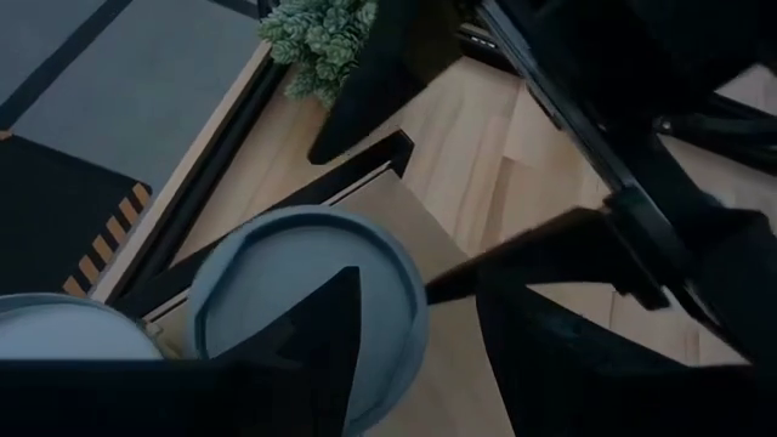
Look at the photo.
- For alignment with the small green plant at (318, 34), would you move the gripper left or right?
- I'd say left.
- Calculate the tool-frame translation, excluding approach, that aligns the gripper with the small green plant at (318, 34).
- Go 6.5 cm to the left and 8.7 cm up.
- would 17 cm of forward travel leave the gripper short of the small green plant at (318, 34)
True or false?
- true
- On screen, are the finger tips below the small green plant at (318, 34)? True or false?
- True.
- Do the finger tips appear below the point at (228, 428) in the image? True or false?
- False.
